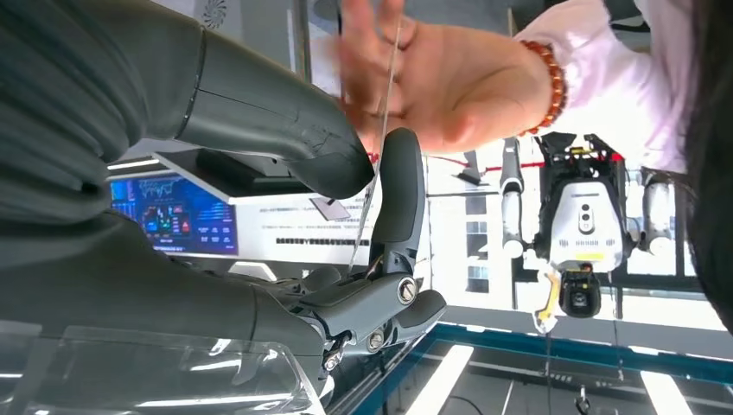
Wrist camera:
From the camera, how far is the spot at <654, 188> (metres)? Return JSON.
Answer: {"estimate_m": 1.62}
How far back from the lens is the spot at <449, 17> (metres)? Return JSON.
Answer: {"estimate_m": 2.32}
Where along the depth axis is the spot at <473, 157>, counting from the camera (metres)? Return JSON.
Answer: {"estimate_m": 3.57}
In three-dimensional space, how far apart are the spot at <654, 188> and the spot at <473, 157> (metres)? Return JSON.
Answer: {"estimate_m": 2.01}
